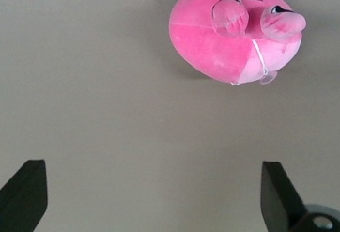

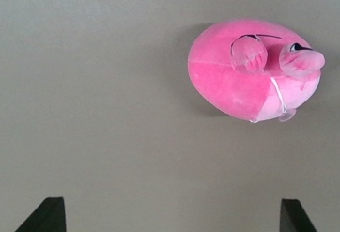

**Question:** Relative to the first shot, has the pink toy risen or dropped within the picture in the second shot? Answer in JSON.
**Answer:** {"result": "dropped"}

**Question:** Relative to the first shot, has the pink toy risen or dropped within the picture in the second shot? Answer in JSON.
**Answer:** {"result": "dropped"}

